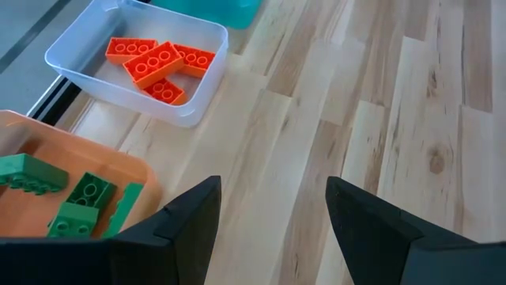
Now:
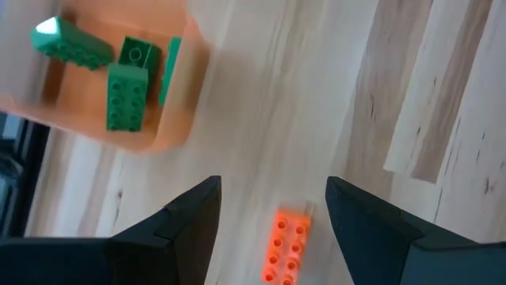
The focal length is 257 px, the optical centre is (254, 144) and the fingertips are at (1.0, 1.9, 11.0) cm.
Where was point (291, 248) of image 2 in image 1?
out of view
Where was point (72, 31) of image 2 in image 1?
[34, 165]
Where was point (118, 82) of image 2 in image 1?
[65, 223]
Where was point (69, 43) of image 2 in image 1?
[25, 177]
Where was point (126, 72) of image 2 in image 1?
[76, 213]
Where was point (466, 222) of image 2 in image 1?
out of view
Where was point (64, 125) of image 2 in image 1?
out of view
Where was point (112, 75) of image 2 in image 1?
[61, 216]
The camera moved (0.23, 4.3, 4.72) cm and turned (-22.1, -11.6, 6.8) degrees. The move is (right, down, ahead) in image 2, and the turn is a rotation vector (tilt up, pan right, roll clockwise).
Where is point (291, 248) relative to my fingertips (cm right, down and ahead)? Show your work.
Same point in image 1: out of view, so can't triangulate
Depth by eye ≈ 22.1 cm
Right of the camera = (x - centre x) * depth / focal length = (291 - 254) * 22.1 / 257 = 3.2 cm
Down from the camera = (y - centre y) * depth / focal length = (248 - 144) * 22.1 / 257 = 8.9 cm
Offset = (right, down, depth) - fingertips = (3.2, 8.9, 22.1) - (1.0, 1.9, 11.0) = (2.2, 7.0, 11.1) cm
Between the fingers? no
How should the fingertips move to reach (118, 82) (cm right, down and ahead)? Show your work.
Same point in image 1: (65, 223)
Lens distortion: small
With the camera's turn undone = (65, 223) rotated by (22.1, 11.6, -6.8) degrees = (146, 134)
Parallax in y = 134 - 82 = 52 px
Pixels from centre = 134 - 144 = -10 px
Depth = (focal length * move down - pixels from centre * move ahead) / parallax = (257 * 4.3 - (-10) * 4.72) / 52 = (1105.1 - (-47.2)) / 52 = 1152.3 / 52 = 22.2 cm
Right of the camera = (x - centre x) * depth / focal length = (118 - 254) * 22.2 / 257 = -11.7 cm
Down from the camera = (y - centre y) * depth / focal length = (82 - 144) * 22.2 / 257 = -5.4 cm
Offset = (right, down, depth) - fingertips = (-11.7, -5.4, 22.2) - (1.0, 1.9, 11.0) = (-12.7, -7.3, 11.2) cm
Between the fingers? no
